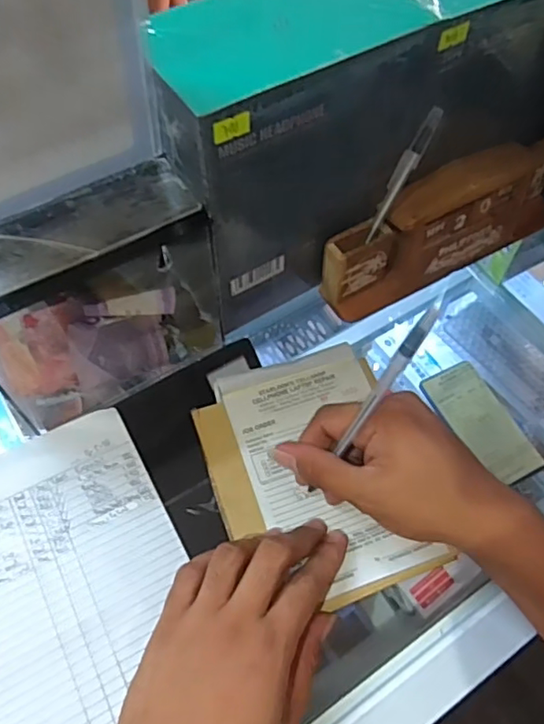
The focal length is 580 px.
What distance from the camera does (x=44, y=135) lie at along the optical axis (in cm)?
30.0

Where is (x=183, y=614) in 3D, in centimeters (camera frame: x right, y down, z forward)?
(-4.7, 13.7, 31.2)

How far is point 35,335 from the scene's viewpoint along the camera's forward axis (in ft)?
1.23

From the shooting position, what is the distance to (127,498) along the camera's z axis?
1.260 ft

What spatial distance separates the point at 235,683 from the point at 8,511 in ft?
0.61

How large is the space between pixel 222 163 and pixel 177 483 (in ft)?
0.97

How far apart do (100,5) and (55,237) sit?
0.12 metres

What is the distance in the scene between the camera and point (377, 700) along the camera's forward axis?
333mm

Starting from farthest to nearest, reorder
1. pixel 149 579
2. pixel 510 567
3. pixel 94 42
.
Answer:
pixel 149 579 > pixel 510 567 > pixel 94 42

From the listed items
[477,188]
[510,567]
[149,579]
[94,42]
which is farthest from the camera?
[477,188]

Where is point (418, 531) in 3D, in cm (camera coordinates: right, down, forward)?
(8.5, 9.8, 33.2)

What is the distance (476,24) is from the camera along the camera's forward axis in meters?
0.35

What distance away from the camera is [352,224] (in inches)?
17.05

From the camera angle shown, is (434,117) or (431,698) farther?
(434,117)

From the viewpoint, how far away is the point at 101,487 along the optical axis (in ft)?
1.27

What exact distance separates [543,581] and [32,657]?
292 mm

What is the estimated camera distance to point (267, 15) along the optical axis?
1.096ft

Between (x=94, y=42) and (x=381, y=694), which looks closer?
(x=94, y=42)

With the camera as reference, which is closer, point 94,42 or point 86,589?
point 94,42

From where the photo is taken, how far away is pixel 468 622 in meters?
0.35

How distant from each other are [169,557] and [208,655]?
8.5cm

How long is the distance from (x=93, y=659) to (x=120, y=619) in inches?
0.98

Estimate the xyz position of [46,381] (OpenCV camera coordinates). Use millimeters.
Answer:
(-148, 13, 386)
